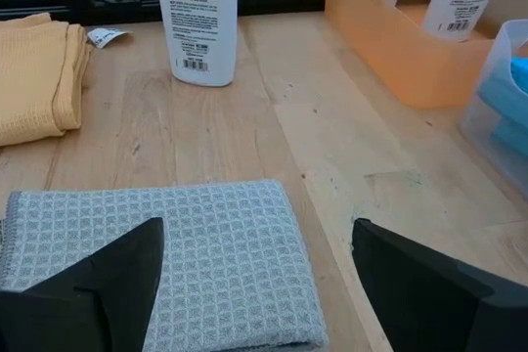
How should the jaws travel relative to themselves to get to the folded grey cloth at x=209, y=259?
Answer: 0.022 metres to the left, 0.046 metres down, 0.050 metres forward.
